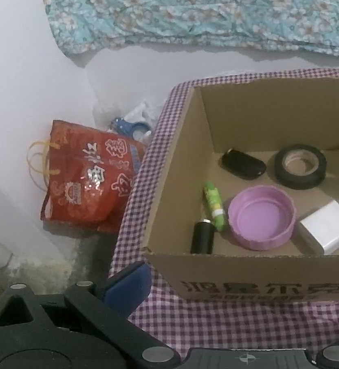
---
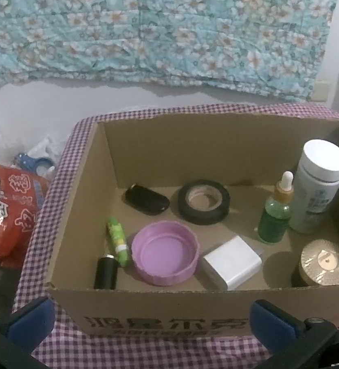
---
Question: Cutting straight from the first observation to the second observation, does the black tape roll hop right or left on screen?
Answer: left

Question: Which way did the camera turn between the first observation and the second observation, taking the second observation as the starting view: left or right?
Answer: left

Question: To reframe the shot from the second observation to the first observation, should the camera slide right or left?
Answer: left

